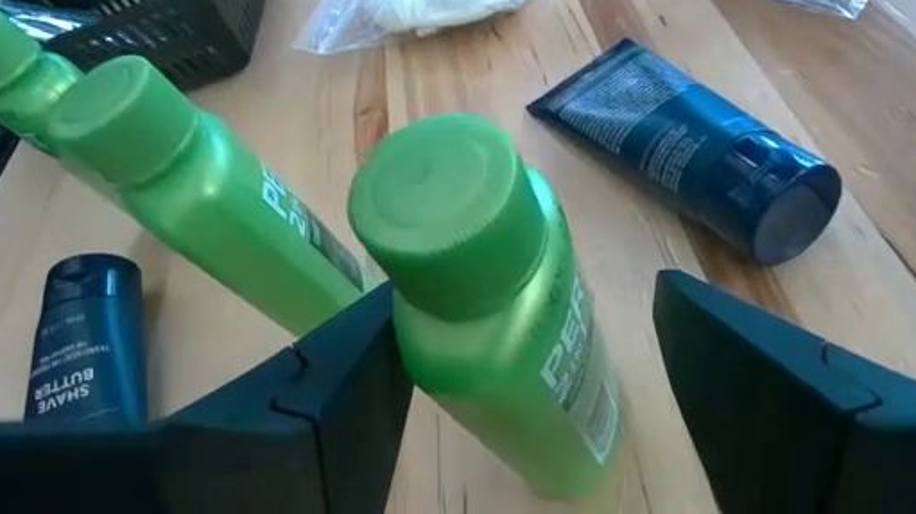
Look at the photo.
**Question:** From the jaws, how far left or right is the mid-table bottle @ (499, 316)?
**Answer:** It comes to 1.0cm to the left.

